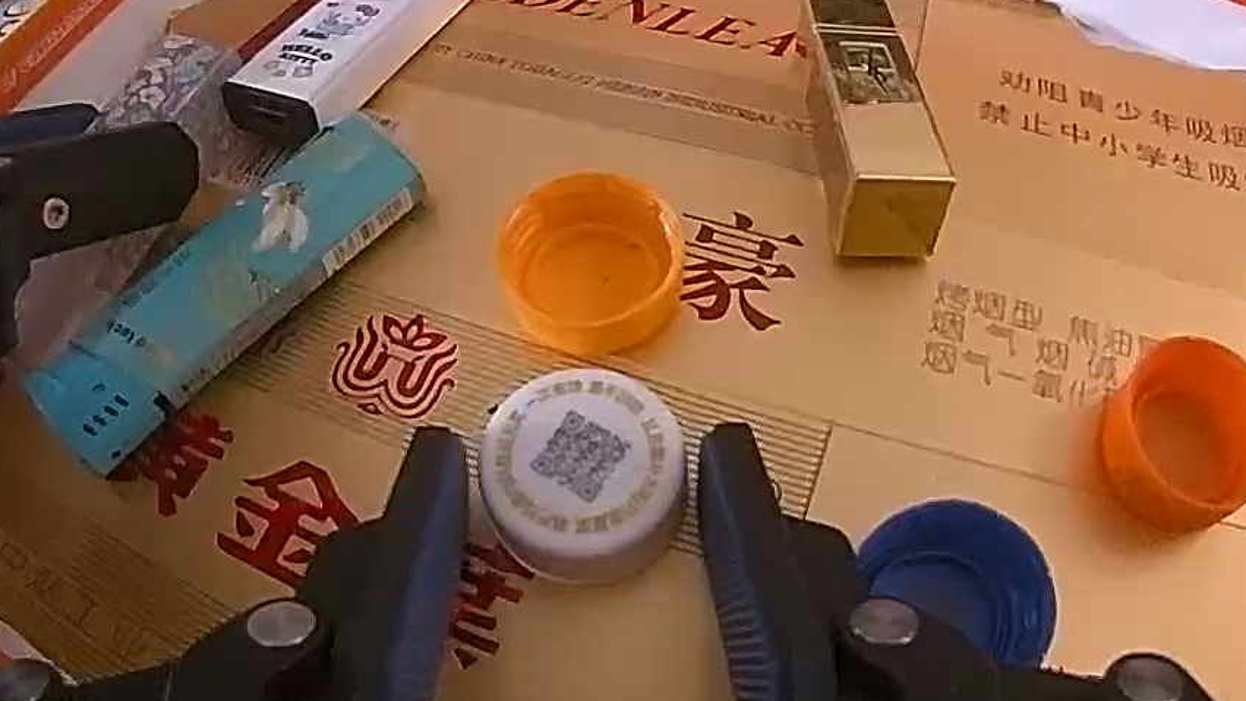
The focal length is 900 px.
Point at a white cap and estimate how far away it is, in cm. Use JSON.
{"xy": [579, 461], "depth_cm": 12.0}
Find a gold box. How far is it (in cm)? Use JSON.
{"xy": [888, 177], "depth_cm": 14.0}
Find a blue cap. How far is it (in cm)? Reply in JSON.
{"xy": [961, 561], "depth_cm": 11.0}
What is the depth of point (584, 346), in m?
0.140
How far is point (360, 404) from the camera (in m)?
0.142
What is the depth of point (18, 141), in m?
0.143
